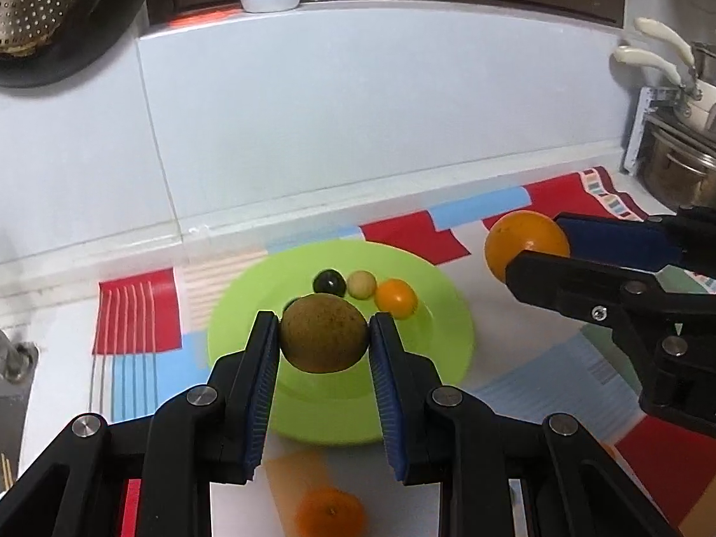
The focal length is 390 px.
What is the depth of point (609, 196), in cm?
47.3
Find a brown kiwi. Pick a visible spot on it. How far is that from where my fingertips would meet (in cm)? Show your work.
Where the fingertips would meet: pixel (322, 325), depth: about 13.1 cm
Brown kiwi: pixel (323, 331), depth: about 10.9 cm
Ahead = object depth - fingertip depth = 10.9 - 13.1 = -2.2 cm
Right of the fingertips: about 0.0 cm
Down from the fingertips: about -0.4 cm
Straight-line distance = sqrt(ahead^2 + right^2 + down^2) = sqrt((-2.2)^2 + 0.0^2 + (-0.4)^2) = 2.2 cm
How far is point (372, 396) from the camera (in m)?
0.266
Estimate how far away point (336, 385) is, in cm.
27.8
